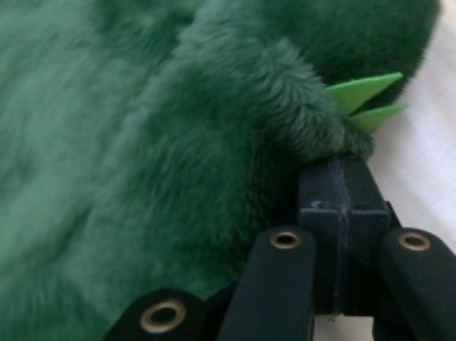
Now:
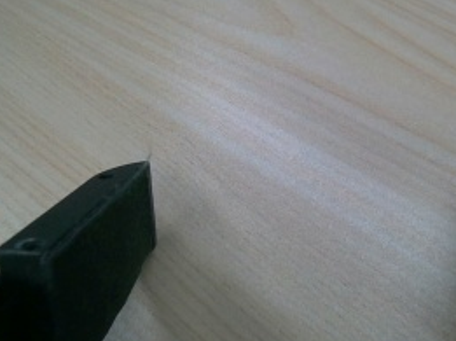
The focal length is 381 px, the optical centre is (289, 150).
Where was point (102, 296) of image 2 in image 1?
on the gripper
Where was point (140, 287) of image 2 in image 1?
out of view
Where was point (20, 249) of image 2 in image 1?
on the gripper
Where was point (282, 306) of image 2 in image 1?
out of view
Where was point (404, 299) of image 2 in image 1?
out of view
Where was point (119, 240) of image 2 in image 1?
on the gripper
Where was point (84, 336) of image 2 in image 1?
on the gripper
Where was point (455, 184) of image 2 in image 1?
out of view
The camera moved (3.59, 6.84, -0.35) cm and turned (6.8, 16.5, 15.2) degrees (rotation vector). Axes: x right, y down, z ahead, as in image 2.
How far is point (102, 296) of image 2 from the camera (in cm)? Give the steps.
Match in image 1: it moves with the camera, so can't triangulate
Depth by eye ≈ 6.7 cm
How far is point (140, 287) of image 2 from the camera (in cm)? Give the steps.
Match in image 1: out of view, so can't triangulate
Depth by eye ≈ 9.4 cm
